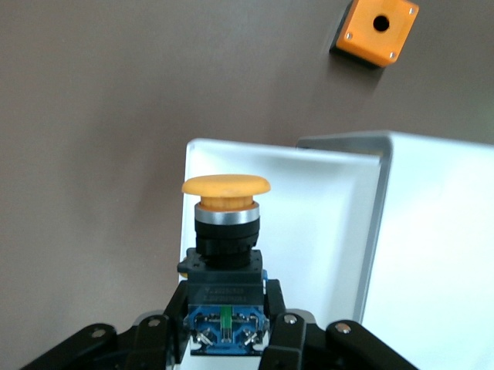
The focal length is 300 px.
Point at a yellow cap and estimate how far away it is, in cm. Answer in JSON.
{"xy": [221, 192], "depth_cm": 12.5}
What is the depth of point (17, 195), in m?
0.466
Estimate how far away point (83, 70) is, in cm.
43.6
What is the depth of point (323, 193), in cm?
25.9
